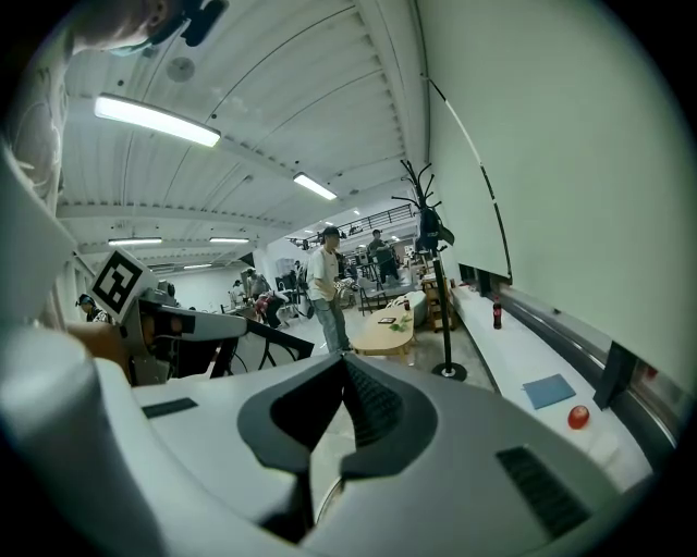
Give me the range from the camera to the surface at (295, 345). (in m) 0.22
Report the depth value at the surface at (402, 339). (in m) 1.14
Which is nearer to the camera, would you say: the surface at (280, 240) or the surface at (461, 256)? surface at (461, 256)
